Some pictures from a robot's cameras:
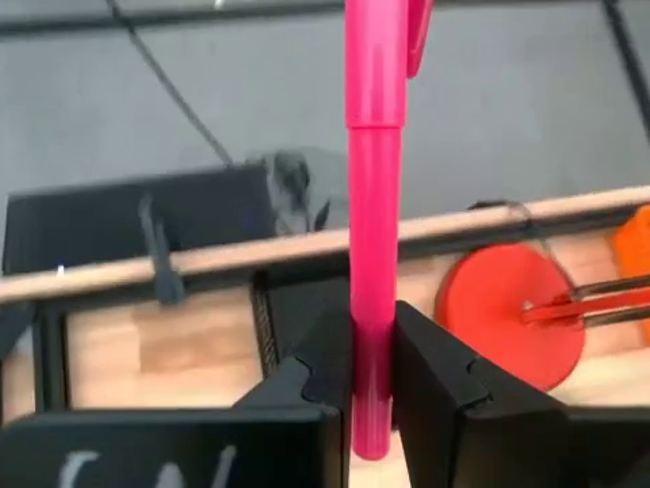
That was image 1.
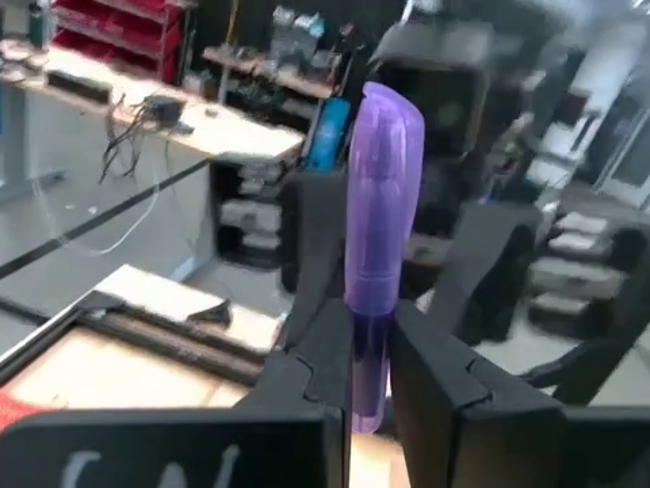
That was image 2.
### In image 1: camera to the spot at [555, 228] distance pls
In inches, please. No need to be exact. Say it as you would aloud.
eighteen inches

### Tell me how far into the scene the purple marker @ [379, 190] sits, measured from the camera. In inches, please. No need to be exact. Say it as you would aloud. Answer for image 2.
three inches

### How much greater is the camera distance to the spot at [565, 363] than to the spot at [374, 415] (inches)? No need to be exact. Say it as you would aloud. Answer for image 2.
nineteen inches

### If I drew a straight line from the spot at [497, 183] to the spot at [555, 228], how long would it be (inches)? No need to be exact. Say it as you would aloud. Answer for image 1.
forty-two inches

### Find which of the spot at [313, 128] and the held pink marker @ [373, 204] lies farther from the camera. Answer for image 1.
the spot at [313, 128]

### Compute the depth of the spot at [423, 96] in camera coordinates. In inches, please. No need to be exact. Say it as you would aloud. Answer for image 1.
fifty-nine inches

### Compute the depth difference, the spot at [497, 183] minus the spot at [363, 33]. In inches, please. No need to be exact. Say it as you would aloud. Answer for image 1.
fifty-four inches

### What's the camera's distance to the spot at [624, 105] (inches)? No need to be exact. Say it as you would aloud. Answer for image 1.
sixty-two inches

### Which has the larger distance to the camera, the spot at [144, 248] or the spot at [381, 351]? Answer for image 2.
the spot at [144, 248]

